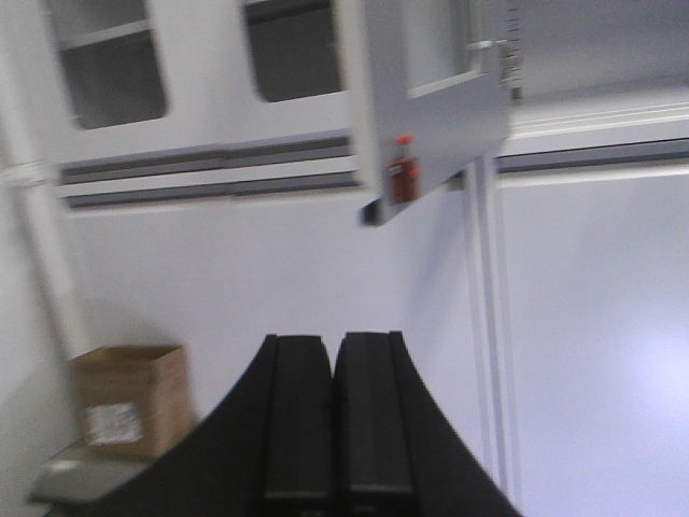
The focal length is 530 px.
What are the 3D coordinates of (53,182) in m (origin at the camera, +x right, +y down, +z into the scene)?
(-0.601, -0.112, 1.153)

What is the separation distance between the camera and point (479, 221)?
811 millimetres

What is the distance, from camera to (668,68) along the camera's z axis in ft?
3.46

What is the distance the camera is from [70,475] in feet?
3.58

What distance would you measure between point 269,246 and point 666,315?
25.03 inches

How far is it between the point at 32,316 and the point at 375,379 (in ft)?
4.29

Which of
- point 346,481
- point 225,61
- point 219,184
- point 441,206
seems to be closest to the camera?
point 346,481

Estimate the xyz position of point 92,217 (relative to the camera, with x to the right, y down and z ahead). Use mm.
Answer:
(-506, -37, 1126)

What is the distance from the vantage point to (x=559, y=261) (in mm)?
782

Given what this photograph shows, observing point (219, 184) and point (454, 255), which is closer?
point (454, 255)

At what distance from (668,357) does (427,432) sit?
84.1cm

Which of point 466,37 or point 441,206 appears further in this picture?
point 441,206

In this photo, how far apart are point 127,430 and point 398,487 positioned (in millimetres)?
1155

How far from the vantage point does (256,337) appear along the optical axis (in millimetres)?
1040

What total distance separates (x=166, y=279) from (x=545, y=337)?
0.73 meters

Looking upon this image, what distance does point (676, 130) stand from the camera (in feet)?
2.25

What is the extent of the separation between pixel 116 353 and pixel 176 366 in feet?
0.58

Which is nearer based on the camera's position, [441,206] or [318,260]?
[441,206]

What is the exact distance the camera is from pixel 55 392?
49.12 inches

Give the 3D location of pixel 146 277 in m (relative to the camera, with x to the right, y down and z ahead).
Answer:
(-0.388, 0.090, 1.117)

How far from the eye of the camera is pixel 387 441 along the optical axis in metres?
0.08

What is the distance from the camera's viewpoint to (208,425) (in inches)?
3.22

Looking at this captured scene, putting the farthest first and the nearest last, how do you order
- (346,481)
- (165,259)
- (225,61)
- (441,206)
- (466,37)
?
(165,259) → (225,61) → (441,206) → (466,37) → (346,481)
